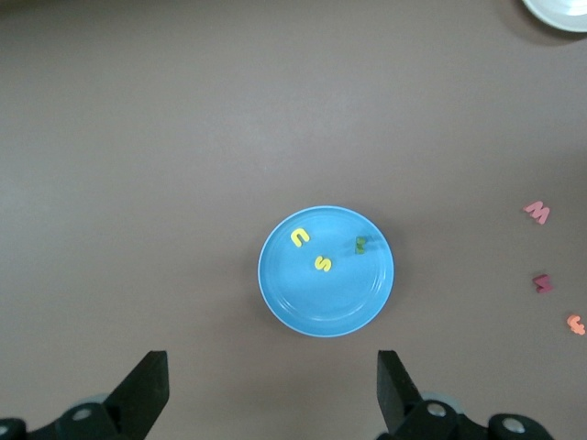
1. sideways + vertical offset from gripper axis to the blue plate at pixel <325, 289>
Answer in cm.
5.3 to the right / 6.9 down
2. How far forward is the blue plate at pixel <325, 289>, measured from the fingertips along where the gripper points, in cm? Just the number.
37.0
